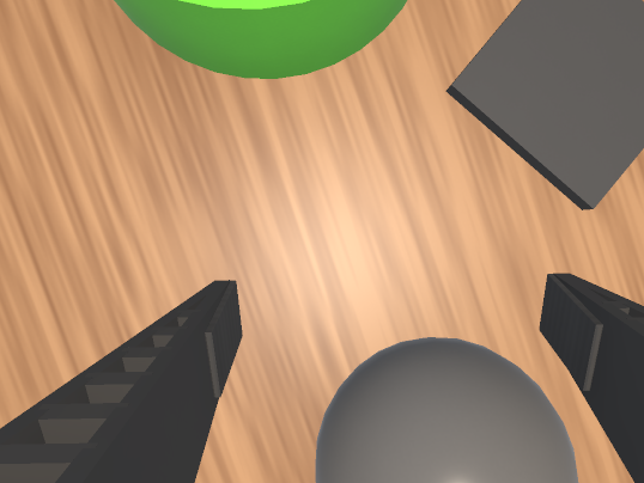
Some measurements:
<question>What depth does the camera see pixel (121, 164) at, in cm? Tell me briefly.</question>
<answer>The camera sees pixel (121, 164) at a depth of 15 centimeters.</answer>
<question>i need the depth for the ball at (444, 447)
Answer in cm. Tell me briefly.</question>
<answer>The ball at (444, 447) sits 10 centimeters from the camera.</answer>
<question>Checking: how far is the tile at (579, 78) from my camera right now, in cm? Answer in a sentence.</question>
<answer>The photo places the tile at (579, 78) at a depth of 15 centimeters.</answer>
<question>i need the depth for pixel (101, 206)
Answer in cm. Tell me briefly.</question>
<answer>From the lens, pixel (101, 206) is about 15 centimeters away.</answer>
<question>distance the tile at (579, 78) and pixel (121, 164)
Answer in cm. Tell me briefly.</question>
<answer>The tile at (579, 78) and pixel (121, 164) are 15 centimeters apart.</answer>
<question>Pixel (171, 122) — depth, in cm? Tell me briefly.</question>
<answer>In camera coordinates, pixel (171, 122) has a depth of 15 centimeters.</answer>
